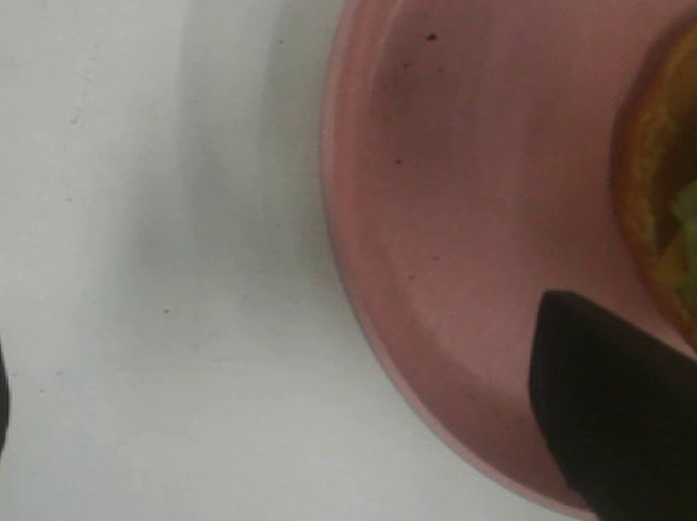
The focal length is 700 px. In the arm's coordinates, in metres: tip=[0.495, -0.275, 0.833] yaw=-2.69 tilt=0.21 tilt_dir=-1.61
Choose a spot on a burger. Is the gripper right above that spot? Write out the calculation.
Burger: pixel (668, 199)
Going straight down, the gripper lands at: (219, 231)
Gap right in the picture ~ 0.128 m
Gap up in the picture ~ 0.010 m
Picture right, in the arm's axes = (cos(yaw), sin(yaw)) = (cos(-2.69), sin(-2.69)) = (-0.900, -0.436)
Picture up, in the arm's axes = (-sin(yaw), cos(yaw)) = (0.436, -0.900)
Move = gap right * picture right + gap up * picture up = 0.128 * (-0.900, -0.436) + 0.010 * (0.436, -0.900) = (-0.111, -0.065) m
New position = tip + move = (0.495, -0.275) + (-0.111, -0.065) = (0.384, -0.340) m
Distance to move = sqrt((-0.111)**2 + (-0.065)**2) = 0.129 m
Lined up (within 0.02 m)? 0.129 >= 0.02, so no
